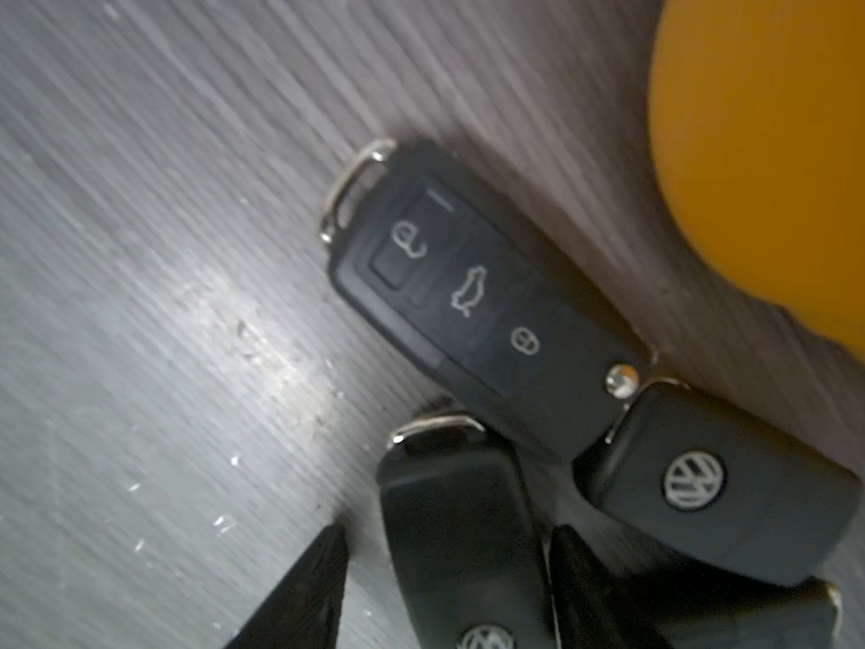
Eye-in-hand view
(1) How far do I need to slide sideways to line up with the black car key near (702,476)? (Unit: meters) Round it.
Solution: right by 0.05 m
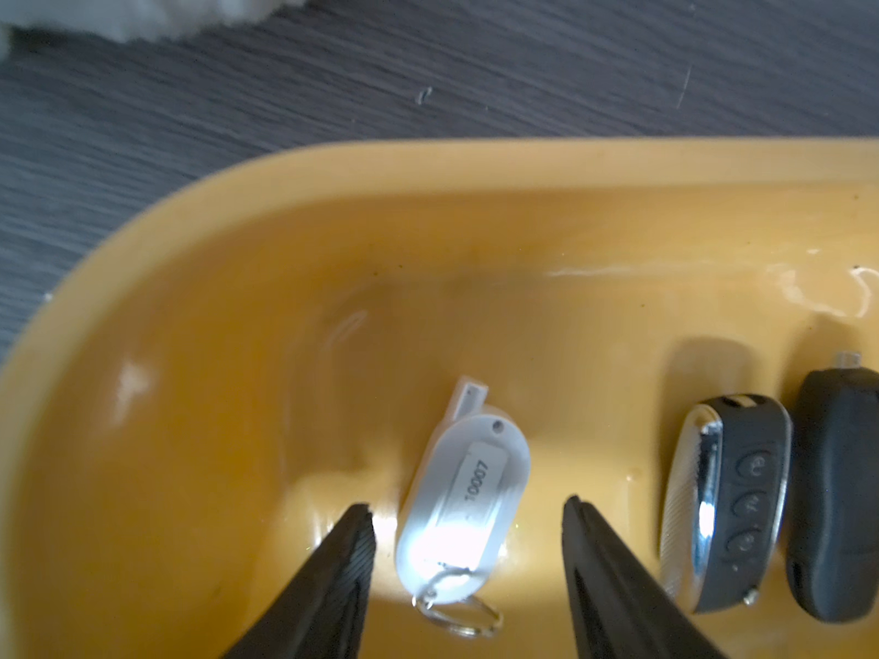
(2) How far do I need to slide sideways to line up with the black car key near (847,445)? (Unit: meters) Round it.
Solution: right by 0.11 m
